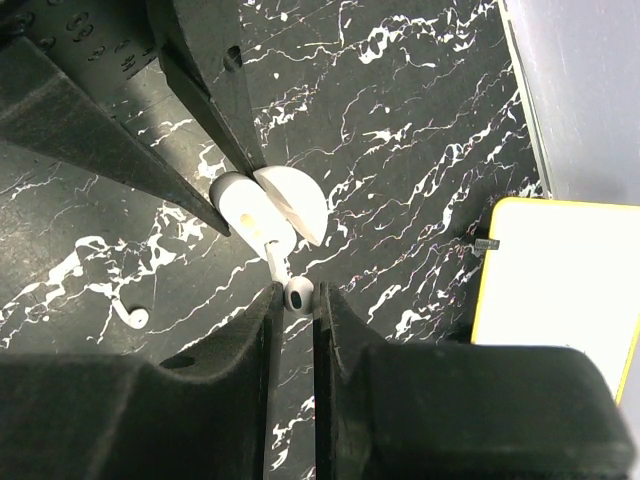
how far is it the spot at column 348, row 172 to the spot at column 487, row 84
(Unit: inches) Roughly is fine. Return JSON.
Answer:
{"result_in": 9}
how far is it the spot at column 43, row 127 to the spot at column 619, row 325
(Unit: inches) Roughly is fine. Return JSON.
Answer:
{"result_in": 25}
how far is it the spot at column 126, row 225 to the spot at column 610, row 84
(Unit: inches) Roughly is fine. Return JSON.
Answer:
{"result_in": 21}
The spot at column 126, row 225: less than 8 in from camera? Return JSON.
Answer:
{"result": false}
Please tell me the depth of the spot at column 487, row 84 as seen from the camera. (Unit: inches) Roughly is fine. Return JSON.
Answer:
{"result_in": 18}
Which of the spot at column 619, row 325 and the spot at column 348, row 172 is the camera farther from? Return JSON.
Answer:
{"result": "spot at column 619, row 325"}
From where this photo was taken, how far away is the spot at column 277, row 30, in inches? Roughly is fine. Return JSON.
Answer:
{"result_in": 13}
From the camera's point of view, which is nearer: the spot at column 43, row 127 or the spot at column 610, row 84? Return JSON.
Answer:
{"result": "spot at column 43, row 127"}
